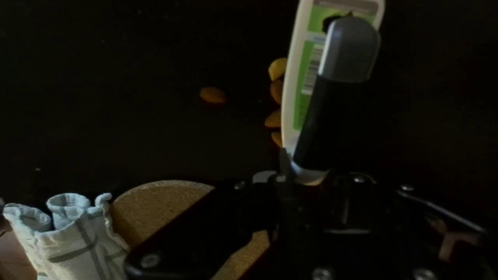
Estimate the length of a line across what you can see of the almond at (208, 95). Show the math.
True span ≈ 1.7 cm
Edge pixels: (200, 95), (225, 95)
Span in the image = 225 - 200 = 25 px
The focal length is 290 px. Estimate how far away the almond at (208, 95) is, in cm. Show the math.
Distance from the camera = focal length · true span / span in the image = 290 · 1.7 / 25 = 19.7 cm
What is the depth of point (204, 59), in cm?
18.4
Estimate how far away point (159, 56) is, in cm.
18.8
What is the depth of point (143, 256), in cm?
8.3
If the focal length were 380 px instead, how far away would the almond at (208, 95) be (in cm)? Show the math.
Distance from the camera = focal length · true span / span in the image = 380 · 1.7 / 25 = 25.8 cm
